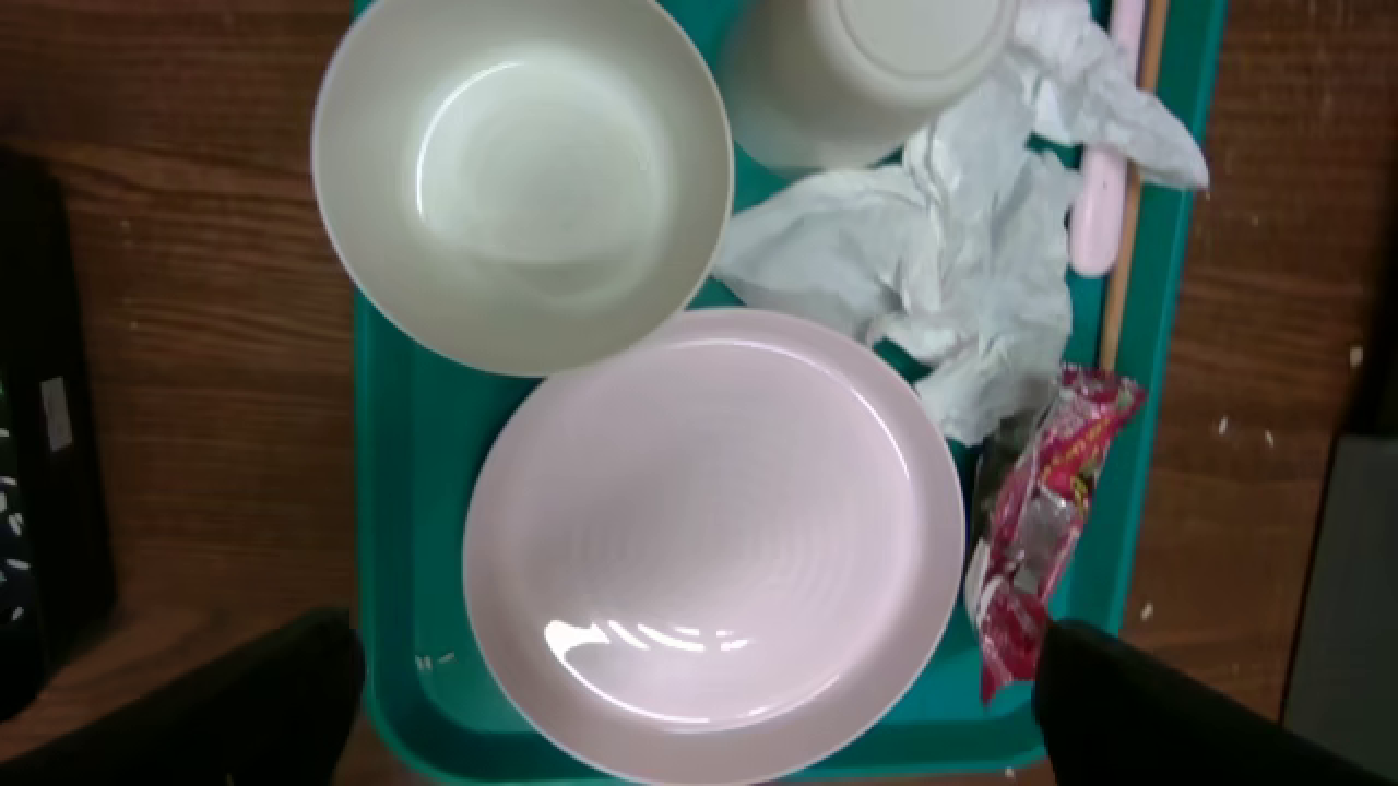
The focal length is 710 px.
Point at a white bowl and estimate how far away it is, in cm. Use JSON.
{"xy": [520, 145], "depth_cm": 24.2}
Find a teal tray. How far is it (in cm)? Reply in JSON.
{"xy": [433, 407], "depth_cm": 25.8}
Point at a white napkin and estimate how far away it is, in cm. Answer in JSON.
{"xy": [909, 252], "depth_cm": 25.4}
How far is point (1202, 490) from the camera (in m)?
0.31
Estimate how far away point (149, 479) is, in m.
0.25
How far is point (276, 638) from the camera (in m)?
0.08
